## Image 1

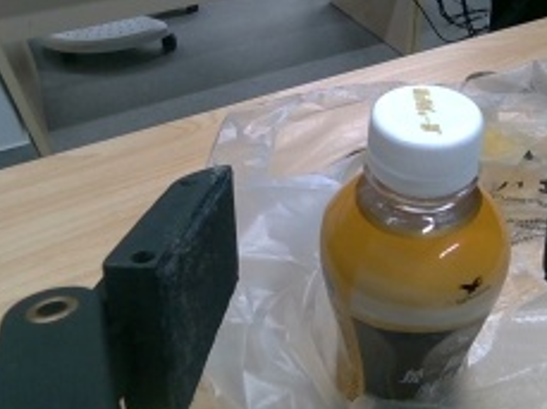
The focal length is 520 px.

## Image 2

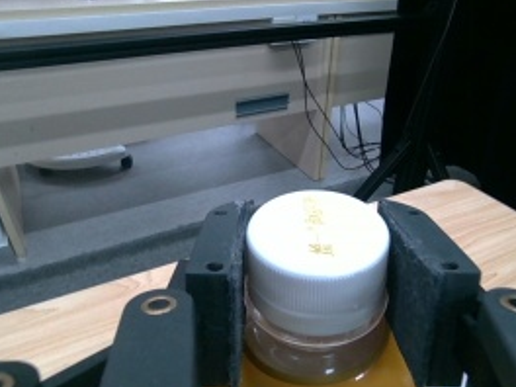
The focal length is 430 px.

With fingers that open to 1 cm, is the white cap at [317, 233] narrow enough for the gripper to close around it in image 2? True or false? False.
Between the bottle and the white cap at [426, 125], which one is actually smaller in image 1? The white cap.
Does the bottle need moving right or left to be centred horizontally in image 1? Left.
